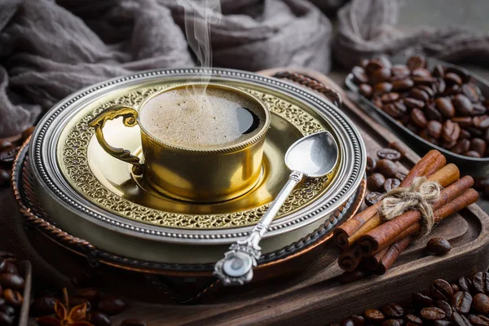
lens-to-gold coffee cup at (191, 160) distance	41.4 cm
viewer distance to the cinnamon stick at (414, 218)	44.0 cm
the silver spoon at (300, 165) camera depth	44.4 cm
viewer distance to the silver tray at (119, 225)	39.4 cm
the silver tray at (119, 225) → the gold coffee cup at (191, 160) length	4.8 cm
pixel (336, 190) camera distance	42.2 cm
